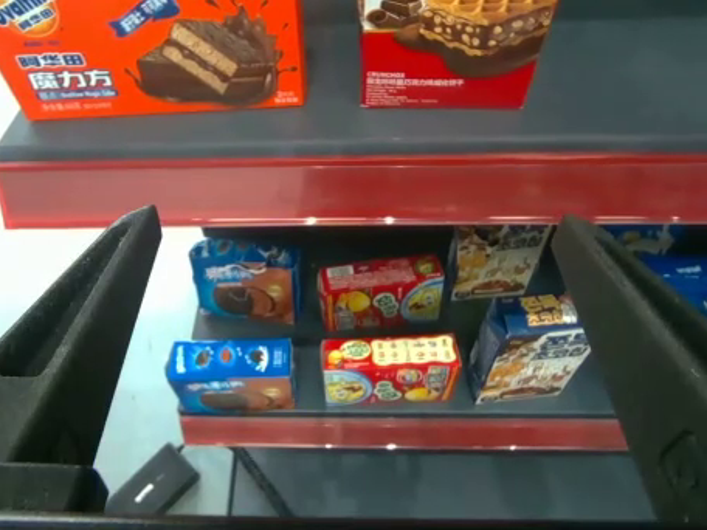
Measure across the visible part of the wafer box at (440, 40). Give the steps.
Real size ≈ 9.3 cm
Endpoints: (362, 40), (543, 40)
Size in the image = 543 − 362 = 181 px
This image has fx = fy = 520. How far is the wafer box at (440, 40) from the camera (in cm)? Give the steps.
Distance from the camera = focal length × real size ÷ size in the image = 520 × 9.3 ÷ 181 = 26.7 cm
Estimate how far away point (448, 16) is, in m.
0.257
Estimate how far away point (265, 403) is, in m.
0.577
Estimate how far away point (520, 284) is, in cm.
65.5
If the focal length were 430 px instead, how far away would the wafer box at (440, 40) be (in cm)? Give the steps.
Distance from the camera = focal length × real size ÷ size in the image = 430 × 9.3 ÷ 181 = 22.1 cm
